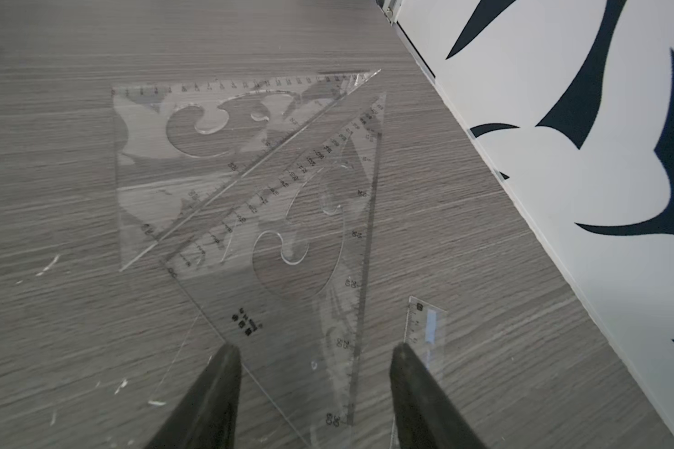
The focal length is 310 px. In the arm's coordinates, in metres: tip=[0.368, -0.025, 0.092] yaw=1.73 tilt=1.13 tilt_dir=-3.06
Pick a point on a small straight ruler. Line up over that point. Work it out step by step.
Small straight ruler: at (425, 333)
Spot straight below the gripper: (299, 387)
Error right in the image ~ 0.075 m
Error up in the image ~ 0.028 m
Image right, in the arm's axes = (cos(yaw), sin(yaw)) = (cos(1.73), sin(1.73)) = (-0.159, 0.987)
Image up, in the arm's axes = (-sin(yaw), cos(yaw)) = (-0.987, -0.159)
Move = error right * image right + error up * image up = 0.075 * (-0.159, 0.987) + 0.028 * (-0.987, -0.159) = (-0.040, 0.070) m
Target = tip + move = (0.368, -0.025) + (-0.040, 0.070) = (0.328, 0.045) m
Length of the move = sqrt((-0.040)**2 + 0.070**2) = 0.081 m
Lined up to begin with (within 0.02 m)? 0.081 >= 0.02, so no
